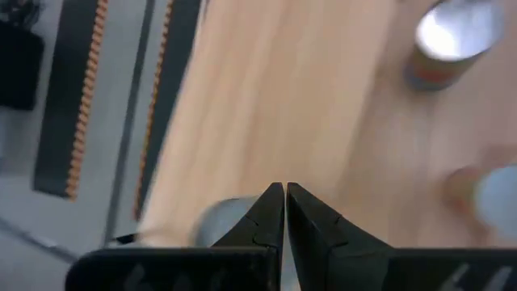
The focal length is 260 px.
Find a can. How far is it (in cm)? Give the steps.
Location: (458, 32)
Edge pixels: (424, 15), (472, 64)
Size in the image = √((472 - 424)² + (64 - 15)²) = 69 px
Actual size ≈ 6.6 cm
Distance from the camera = focal length × actual size / size in the image = 260 × 6.6 / 69 = 24.9 cm
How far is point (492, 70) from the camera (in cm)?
31.3
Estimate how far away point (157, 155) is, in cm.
151.6
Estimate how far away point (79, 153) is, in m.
1.785
